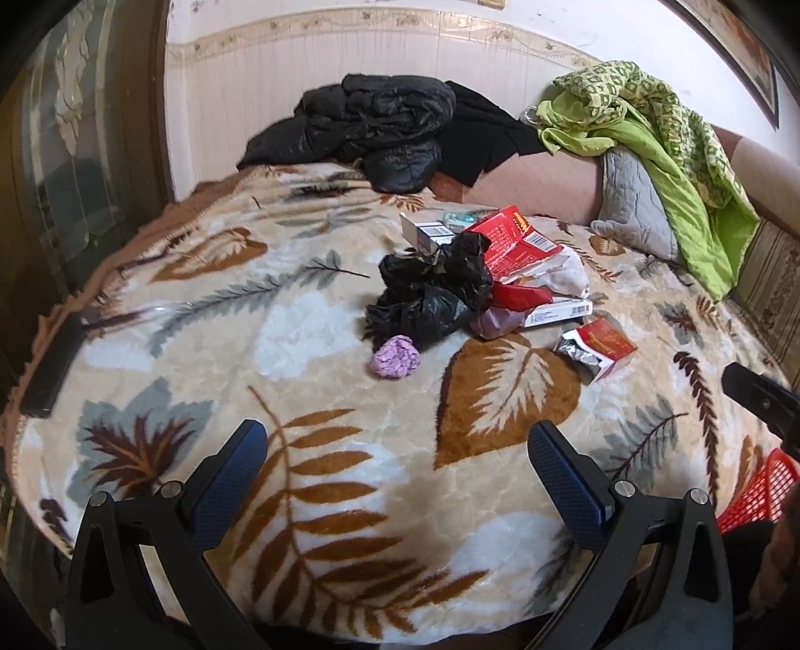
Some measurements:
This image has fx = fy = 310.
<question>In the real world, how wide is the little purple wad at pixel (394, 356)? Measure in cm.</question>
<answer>The little purple wad at pixel (394, 356) is approximately 3.3 centimeters in width.</answer>
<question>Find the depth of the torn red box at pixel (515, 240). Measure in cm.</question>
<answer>The range from the camera to the torn red box at pixel (515, 240) is 25.6 centimeters.</answer>
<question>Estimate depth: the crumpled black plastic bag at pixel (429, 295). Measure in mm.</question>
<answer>The camera sees the crumpled black plastic bag at pixel (429, 295) at a depth of 223 millimeters.</answer>
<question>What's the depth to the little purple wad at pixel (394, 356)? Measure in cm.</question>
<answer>The little purple wad at pixel (394, 356) is at a depth of 21.5 centimeters.</answer>
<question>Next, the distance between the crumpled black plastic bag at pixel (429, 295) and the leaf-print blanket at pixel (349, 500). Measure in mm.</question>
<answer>Going straight from the crumpled black plastic bag at pixel (429, 295) to the leaf-print blanket at pixel (349, 500) covers 148 millimeters.</answer>
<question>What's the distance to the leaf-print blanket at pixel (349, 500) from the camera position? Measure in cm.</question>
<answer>In this image, the depth of the leaf-print blanket at pixel (349, 500) is roughly 15.0 centimeters.</answer>
